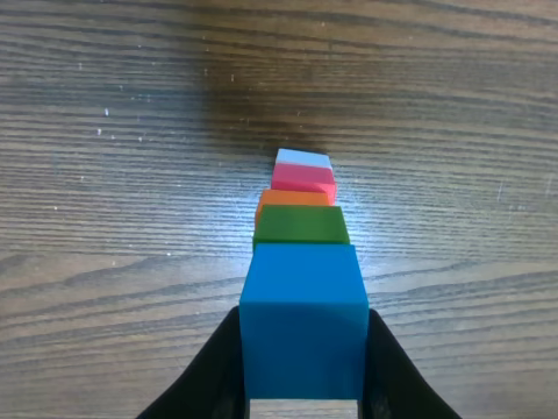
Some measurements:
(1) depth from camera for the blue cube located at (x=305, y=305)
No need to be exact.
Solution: The blue cube located at (x=305, y=305) sits about 8cm away.
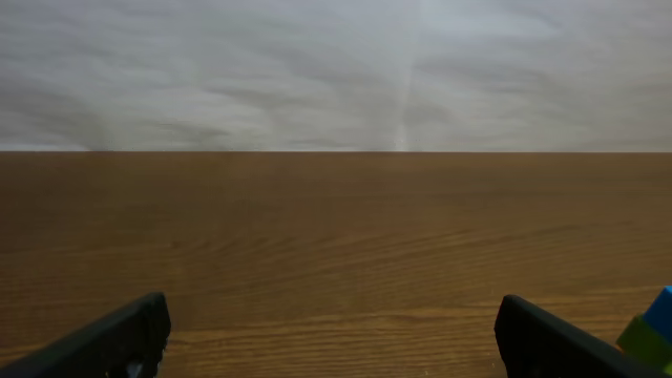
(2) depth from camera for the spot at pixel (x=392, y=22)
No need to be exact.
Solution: The spot at pixel (x=392, y=22) sits about 56cm away.
